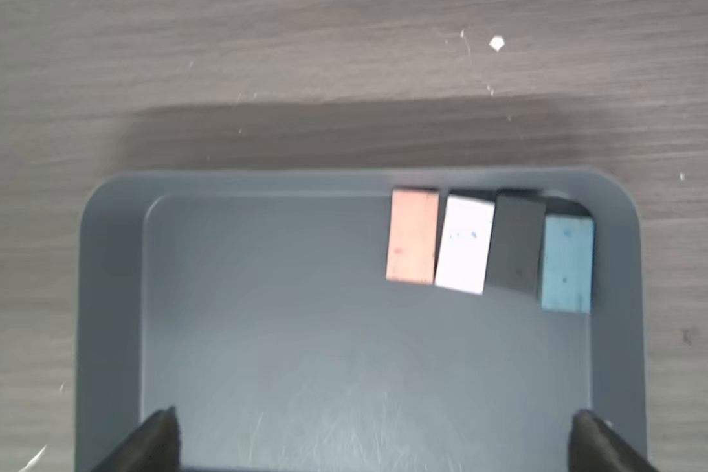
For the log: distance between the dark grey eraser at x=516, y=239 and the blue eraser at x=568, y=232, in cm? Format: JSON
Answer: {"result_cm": 2.6}
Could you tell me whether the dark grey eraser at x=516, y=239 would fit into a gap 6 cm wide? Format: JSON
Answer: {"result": true}
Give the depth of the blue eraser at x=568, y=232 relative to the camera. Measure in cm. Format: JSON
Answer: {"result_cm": 22.2}
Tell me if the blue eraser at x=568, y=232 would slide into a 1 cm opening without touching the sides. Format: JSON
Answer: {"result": false}
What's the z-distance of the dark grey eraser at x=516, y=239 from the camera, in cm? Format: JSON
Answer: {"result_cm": 22.4}
